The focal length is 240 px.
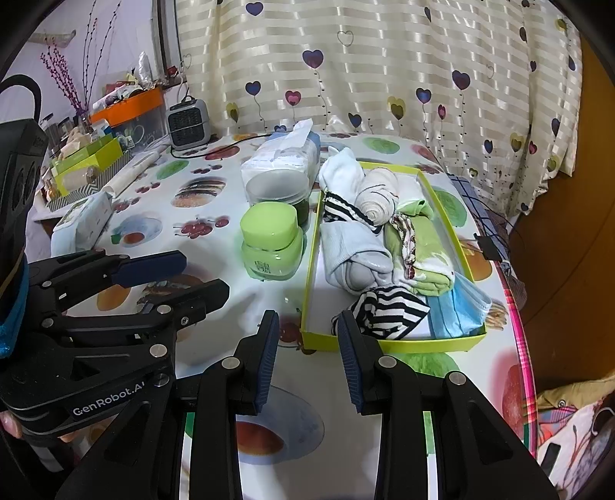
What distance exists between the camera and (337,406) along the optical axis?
148mm

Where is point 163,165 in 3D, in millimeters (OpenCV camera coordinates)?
(-354, -230, 479)

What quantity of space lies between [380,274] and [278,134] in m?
0.294

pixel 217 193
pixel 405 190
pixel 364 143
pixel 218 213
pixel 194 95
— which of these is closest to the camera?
pixel 405 190

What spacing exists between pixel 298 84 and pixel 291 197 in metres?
0.561

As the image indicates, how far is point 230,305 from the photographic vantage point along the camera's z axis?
0.213m

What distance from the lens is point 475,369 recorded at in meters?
0.150

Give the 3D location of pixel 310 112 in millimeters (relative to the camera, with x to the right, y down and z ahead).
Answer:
(15, -441, 624)

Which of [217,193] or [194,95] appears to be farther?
[194,95]

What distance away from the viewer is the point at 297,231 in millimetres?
213

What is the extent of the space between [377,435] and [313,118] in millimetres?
753

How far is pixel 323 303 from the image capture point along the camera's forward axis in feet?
0.680

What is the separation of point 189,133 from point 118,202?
0.874 ft

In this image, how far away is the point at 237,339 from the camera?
0.189 meters

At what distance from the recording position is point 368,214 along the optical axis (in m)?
0.239

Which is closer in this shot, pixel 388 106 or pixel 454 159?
pixel 388 106

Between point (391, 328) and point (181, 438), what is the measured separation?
0.486 feet

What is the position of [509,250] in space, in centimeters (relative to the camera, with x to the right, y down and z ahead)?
(62.5, -2.4, 52.6)

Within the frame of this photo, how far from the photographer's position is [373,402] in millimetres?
65

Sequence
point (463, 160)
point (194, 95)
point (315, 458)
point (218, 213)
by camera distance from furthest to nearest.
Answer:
point (463, 160), point (194, 95), point (218, 213), point (315, 458)

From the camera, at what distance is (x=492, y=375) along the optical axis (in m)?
0.142

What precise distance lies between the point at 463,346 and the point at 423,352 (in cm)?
3.7

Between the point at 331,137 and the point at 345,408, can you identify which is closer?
the point at 345,408
